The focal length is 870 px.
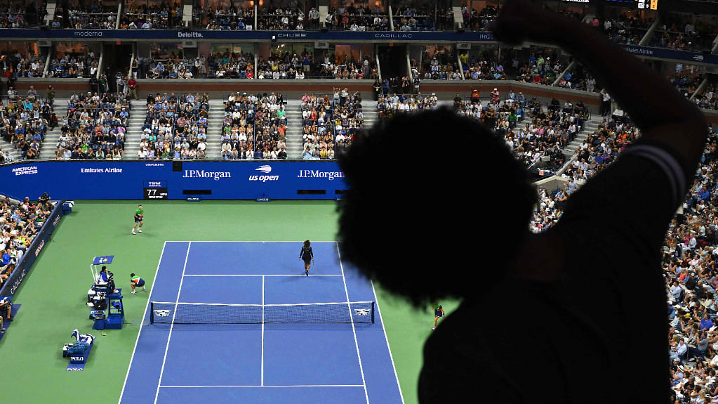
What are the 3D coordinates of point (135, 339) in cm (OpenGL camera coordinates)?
(-671, -411, -2603)

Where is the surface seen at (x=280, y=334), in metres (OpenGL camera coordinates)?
(-2.39, -4.03, -26.43)

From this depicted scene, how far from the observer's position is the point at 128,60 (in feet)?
159

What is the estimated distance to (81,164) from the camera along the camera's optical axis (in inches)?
1530

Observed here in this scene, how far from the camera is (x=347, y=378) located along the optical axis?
23950mm

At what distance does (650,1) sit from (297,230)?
71.2ft

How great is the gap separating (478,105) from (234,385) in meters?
26.8

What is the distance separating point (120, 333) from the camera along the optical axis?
26381 millimetres

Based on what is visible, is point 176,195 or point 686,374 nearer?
point 686,374

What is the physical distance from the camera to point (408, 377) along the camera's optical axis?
24.1 metres

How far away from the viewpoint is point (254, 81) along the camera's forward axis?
154 feet

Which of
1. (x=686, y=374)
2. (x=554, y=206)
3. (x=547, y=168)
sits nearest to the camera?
(x=686, y=374)

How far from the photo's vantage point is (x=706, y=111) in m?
40.7

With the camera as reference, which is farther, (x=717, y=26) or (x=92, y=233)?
(x=717, y=26)

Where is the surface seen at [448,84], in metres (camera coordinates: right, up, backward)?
(4.92, 6.43, -47.59)

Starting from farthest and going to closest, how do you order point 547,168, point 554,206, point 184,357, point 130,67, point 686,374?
point 130,67 > point 547,168 > point 554,206 > point 184,357 > point 686,374

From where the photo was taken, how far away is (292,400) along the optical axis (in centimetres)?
2265

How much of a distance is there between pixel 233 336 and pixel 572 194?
82.5 ft

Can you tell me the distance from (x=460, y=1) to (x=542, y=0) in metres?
4.63

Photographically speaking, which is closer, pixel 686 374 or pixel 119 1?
pixel 686 374

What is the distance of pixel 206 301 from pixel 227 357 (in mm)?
4219

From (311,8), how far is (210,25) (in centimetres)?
591

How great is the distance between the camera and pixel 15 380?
23.2m
